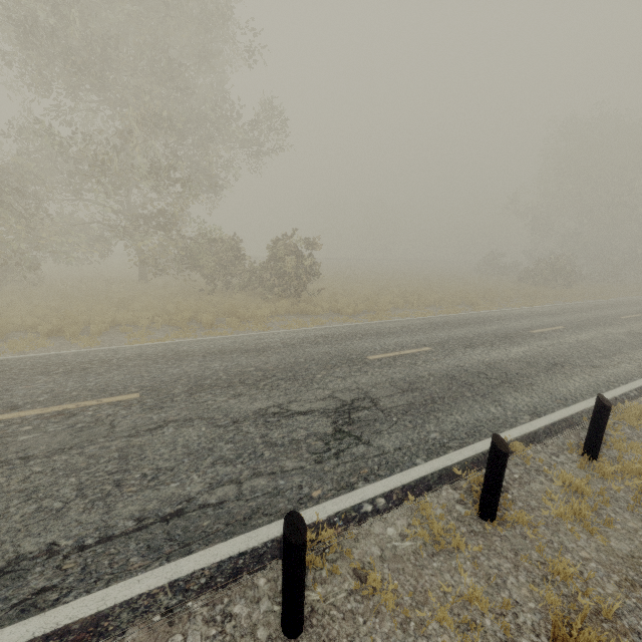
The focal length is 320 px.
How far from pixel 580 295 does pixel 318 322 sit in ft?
74.8

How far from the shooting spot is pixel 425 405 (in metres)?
6.08

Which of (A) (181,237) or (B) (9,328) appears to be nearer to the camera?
(B) (9,328)

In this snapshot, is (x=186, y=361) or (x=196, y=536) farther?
(x=186, y=361)

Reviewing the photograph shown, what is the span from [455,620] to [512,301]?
21.2 metres

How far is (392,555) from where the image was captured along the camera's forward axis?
335 cm

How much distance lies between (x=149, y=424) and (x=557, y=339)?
1230 centimetres

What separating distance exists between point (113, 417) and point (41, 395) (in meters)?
1.77

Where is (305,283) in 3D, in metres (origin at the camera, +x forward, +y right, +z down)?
(15.73, -0.76, -1.84)

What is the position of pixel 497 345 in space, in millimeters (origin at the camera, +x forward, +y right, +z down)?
(9930, 5446, 760)

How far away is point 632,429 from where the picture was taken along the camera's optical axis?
19.7 feet

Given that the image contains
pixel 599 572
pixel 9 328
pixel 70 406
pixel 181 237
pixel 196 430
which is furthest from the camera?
pixel 181 237

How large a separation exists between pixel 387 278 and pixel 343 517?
2574 cm

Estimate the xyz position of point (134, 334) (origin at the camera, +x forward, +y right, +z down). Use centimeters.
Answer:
(1006, -583, 42)

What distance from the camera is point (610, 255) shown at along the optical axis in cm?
3422

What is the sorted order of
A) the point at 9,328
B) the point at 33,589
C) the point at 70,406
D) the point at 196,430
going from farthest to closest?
1. the point at 9,328
2. the point at 70,406
3. the point at 196,430
4. the point at 33,589

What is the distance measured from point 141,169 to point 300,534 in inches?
576

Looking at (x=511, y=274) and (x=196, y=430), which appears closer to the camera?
(x=196, y=430)

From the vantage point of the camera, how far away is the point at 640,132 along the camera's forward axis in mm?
31016

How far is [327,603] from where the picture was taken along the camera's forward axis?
288 cm

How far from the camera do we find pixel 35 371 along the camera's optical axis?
6770mm

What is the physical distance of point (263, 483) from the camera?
13.1 feet

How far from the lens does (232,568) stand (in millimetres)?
3057
